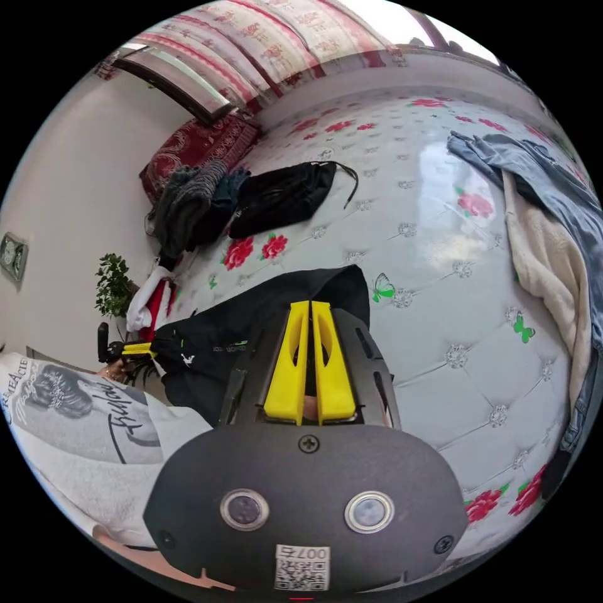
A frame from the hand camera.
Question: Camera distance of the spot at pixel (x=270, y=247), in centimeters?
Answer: Approx. 55.1 centimeters

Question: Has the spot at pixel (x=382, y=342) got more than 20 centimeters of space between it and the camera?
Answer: Yep

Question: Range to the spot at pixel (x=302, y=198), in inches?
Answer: Approx. 18.7 inches

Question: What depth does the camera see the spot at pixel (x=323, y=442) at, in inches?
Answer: Approx. 1.8 inches

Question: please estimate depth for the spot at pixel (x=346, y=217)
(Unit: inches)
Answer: Approx. 17.0 inches

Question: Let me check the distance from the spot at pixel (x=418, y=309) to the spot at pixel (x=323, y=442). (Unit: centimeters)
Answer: Approx. 31.2 centimeters

